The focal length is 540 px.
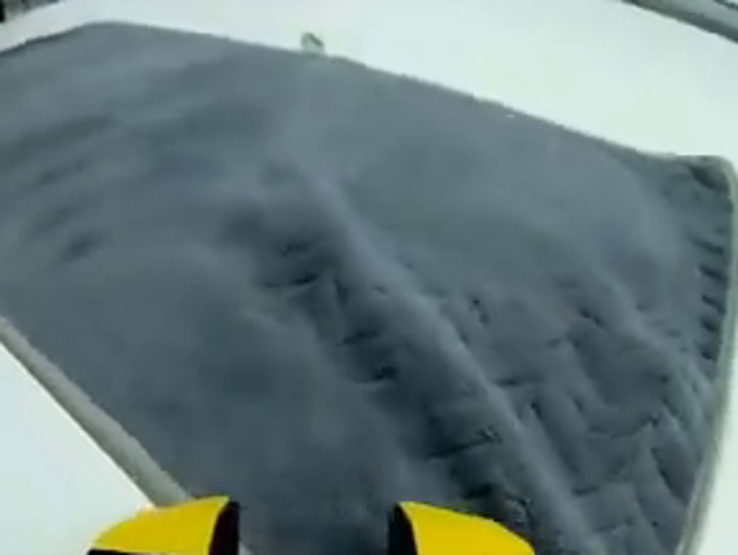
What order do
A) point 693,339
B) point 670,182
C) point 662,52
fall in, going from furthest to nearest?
point 662,52
point 670,182
point 693,339

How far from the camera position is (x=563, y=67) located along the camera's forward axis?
0.476 m

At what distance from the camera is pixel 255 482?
0.150 m

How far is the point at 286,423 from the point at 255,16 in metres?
0.550

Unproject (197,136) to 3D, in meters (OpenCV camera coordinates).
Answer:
(-0.103, -0.086, 0.309)

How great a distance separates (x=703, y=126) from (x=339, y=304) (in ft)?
1.302

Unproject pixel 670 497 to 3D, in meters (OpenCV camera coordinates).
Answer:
(0.100, 0.071, 0.146)

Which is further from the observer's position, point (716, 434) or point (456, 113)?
point (456, 113)

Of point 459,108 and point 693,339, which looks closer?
point 693,339

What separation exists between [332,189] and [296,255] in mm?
55

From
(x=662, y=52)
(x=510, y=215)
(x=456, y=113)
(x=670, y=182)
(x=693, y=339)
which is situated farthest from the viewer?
(x=662, y=52)

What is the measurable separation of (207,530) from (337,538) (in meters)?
0.061

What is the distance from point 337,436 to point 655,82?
510mm

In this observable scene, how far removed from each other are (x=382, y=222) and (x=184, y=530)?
17.8 cm

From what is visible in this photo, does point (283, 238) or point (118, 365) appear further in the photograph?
point (283, 238)

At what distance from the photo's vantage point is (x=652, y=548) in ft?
0.440

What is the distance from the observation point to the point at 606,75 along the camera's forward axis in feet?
1.553

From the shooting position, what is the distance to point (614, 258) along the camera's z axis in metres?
0.233

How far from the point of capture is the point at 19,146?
30.4 centimetres

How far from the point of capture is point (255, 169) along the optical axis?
0.280 m

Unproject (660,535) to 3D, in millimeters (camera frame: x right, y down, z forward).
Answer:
(94, 80, 137)

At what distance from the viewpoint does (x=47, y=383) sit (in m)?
0.169

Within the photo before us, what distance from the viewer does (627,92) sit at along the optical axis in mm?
440
